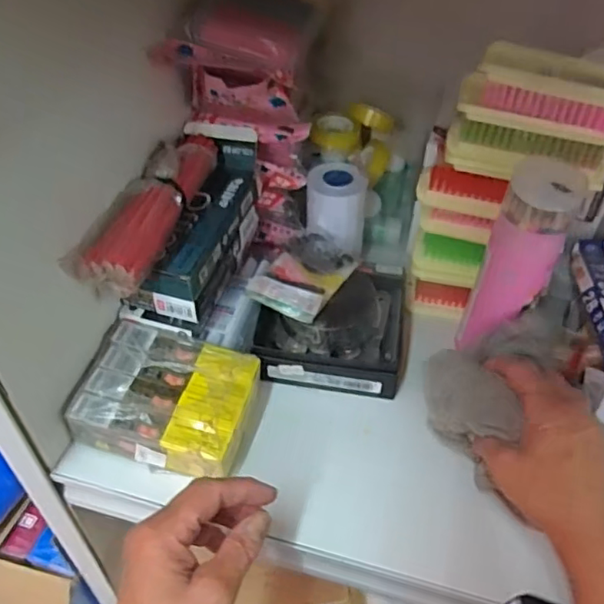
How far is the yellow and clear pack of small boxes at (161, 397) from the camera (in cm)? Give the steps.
Edge pixels: (82, 376), (248, 423)
Real size ≈ 14.2 cm
Size in pixels = √((248 - 82)² + (423 - 376)²) = 173 px
Focal length ≈ 590 px
Depth = focal length × real size / size in pixels = 590 × 14.2 / 173 = 48.4 cm
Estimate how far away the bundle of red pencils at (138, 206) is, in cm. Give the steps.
Edge pixels: (212, 139), (90, 285)
Real size ≈ 15.9 cm
Size in pixels = √((212 - 90)² + (285 - 139)²) = 190 px
Depth = focal length × real size / size in pixels = 590 × 15.9 / 190 = 49.4 cm
